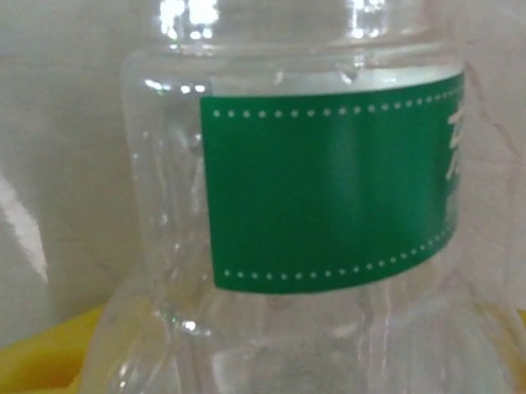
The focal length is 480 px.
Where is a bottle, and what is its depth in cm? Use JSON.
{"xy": [300, 303], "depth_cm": 7.8}
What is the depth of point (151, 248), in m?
0.09
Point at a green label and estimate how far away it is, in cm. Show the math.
Position in the image: (331, 187)
Opposite edges: (331, 95), (348, 286)
Size in the image = √((348 − 331)² + (286 − 95)²) = 192 px
Actual size ≈ 3.0 cm
Depth = focal length × actual size / size in the image = 480 × 3.0 / 192 = 7.5 cm
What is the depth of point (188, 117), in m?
0.07
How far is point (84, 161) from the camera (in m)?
0.08
